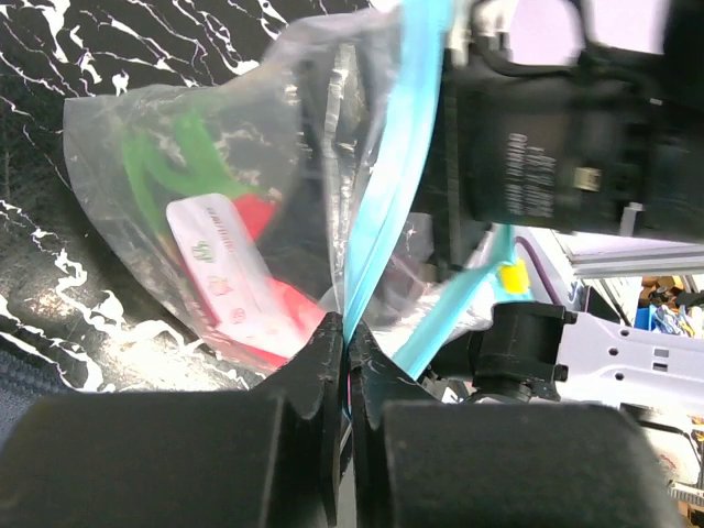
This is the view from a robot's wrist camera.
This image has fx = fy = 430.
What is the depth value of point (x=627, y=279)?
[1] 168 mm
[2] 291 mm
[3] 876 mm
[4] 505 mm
3
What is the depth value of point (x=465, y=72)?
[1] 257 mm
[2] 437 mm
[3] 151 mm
3
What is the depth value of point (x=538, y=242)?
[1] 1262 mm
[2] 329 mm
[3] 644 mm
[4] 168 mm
3
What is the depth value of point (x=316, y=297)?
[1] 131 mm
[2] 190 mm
2
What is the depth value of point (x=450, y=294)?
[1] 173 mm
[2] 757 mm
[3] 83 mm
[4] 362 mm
1
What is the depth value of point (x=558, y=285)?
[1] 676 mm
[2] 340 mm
1
